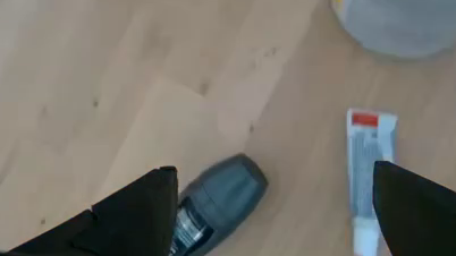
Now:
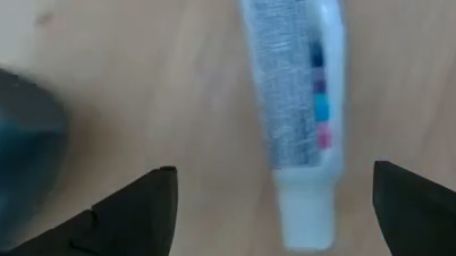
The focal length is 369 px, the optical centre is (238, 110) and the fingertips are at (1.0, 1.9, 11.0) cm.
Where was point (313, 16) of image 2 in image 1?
[380, 153]
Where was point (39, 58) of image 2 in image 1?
[247, 143]
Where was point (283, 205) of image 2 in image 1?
[355, 233]
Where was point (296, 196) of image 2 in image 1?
[362, 231]
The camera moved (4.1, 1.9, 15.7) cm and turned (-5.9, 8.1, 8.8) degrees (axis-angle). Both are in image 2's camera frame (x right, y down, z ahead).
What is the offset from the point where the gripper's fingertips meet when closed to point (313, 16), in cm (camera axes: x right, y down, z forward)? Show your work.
In image 1: (380, 153)
Lens distortion: small
Corrected for the turn = (380, 153) rotated by (5.9, -8.1, -8.8) degrees = (324, 97)
Shift in y = 97 − 16 = 81 px
Pixels from centre = 97 − 110 = -13 px
Depth = (focal length × move down − pixels from centre × move ahead) ÷ shift = (369 × 1.9 − (-13) × 15.7) ÷ 81 = (701.1 − (-204.1)) ÷ 81 = 905.2 ÷ 81 = 11.2 cm
Right of the camera = (x − centre x) × depth ÷ focal length = (313 − 238) × 11.2 ÷ 369 = 2.3 cm
Down from the camera = (y − centre y) × depth ÷ focal length = (16 − 110) × 11.2 ÷ 369 = -2.9 cm
From the fingertips = (right, down, depth) − fingertips = (2.3, -2.9, 11.2) − (1.0, 1.9, 11.0) = (1.3, -4.8, 0.2) cm
Between the fingers? no
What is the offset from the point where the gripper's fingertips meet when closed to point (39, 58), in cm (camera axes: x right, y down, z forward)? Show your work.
In image 1: (247, 143)
Lens distortion: small
Corrected for the turn = (247, 143) rotated by (5.9, -8.1, -8.8) degrees = (197, 107)
Shift in x = 197 − 39 = 158 px
Pixels from centre = 197 − 238 = -41 px
Depth = (focal length × move right − pixels from centre × move ahead) ÷ shift = (369 × 4.1 − (-41) × 15.7) ÷ 158 = (1512.9 − (-643.7)) ÷ 158 = 2156.6 ÷ 158 = 13.6 cm
Right of the camera = (x − centre x) × depth ÷ focal length = (39 − 238) × 13.6 ÷ 369 = -7.3 cm
Down from the camera = (y − centre y) × depth ÷ focal length = (58 − 110) × 13.6 ÷ 369 = -1.9 cm
From the fingertips = (right, down, depth) − fingertips = (-7.3, -1.9, 13.6) − (1.0, 1.9, 11.0) = (-8.3, -3.8, 2.6) cm
Between the fingers? no
